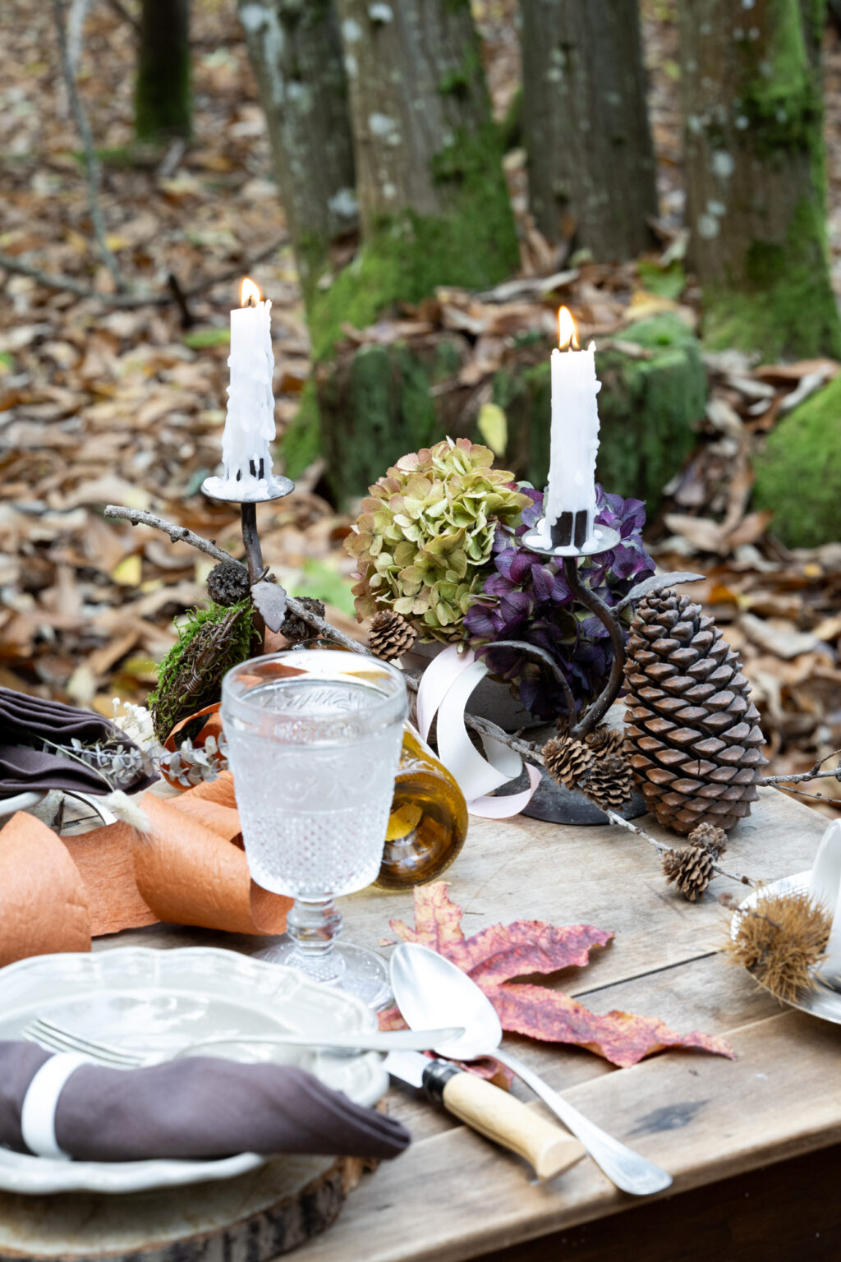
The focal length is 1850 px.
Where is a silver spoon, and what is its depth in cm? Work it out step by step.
Location: (484, 1036)
Edges: (393, 955), (661, 1190)
Size in the image = √((661 − 393)² + (1190 − 955)²) = 356 px
Real size ≈ 16.5 cm
Depth = focal length × real size / size in the image = 1850 × 16.5 / 356 = 85.7 cm
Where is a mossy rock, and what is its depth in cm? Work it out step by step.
Location: (420, 414)
Edges: (291, 426), (704, 399)
Size in the image = √((704 − 291)² + (426 − 399)²) = 414 px
Real size ≈ 51.1 cm
Depth = focal length × real size / size in the image = 1850 × 51.1 / 414 = 228.3 cm
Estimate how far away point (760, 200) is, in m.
2.34
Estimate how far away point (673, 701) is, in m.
1.00
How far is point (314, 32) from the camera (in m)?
2.57
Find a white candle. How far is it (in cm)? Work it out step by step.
Location: (572, 440)
Edges: (567, 310), (569, 544)
Size in the image = √((569 − 567)² + (544 − 310)²) = 234 px
Real size ≈ 11.7 cm
Depth = focal length × real size / size in the image = 1850 × 11.7 / 234 = 92.5 cm
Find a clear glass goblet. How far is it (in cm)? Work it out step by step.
Location: (315, 795)
Edges: (305, 649), (328, 982)
Size in the image = √((328 − 305)² + (982 − 649)²) = 334 px
Real size ≈ 15.2 cm
Depth = focal length × real size / size in the image = 1850 × 15.2 / 334 = 84.2 cm
